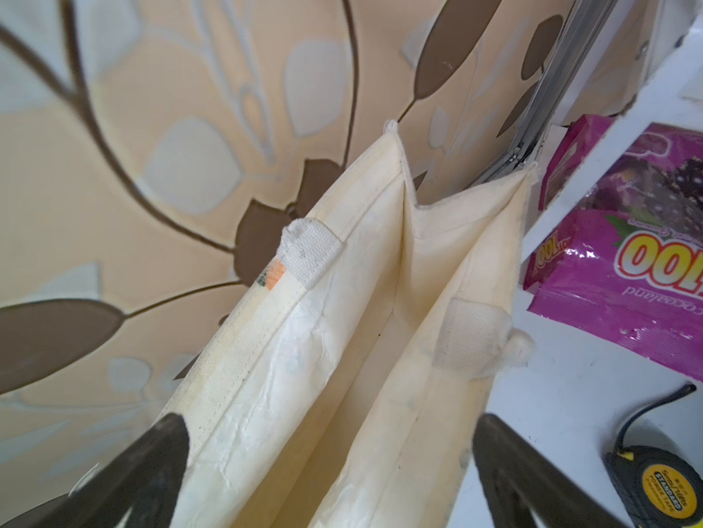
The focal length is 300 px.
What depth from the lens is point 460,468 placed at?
139mm

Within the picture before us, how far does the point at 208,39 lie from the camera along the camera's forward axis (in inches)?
5.61

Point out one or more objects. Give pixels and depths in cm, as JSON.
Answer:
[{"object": "purple pouch", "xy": [663, 274], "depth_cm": 20.8}]

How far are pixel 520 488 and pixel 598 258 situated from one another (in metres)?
0.200

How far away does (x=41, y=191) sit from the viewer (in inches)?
5.26

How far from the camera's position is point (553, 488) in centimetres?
6.7

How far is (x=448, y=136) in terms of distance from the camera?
1.278 feet

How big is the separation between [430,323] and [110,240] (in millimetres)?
204

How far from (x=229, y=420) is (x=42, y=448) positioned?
233mm

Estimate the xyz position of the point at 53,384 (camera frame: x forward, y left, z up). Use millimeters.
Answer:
(211, 231, -87)

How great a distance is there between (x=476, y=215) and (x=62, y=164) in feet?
0.729

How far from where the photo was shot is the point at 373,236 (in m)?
0.226

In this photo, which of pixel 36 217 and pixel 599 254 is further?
pixel 599 254

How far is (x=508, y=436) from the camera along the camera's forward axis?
0.082 metres

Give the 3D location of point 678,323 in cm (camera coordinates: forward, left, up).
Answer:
(21.9, -22.3, -3.8)

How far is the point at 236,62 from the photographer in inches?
6.25

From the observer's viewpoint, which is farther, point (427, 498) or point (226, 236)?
point (226, 236)

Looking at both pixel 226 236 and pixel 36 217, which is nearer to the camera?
pixel 36 217
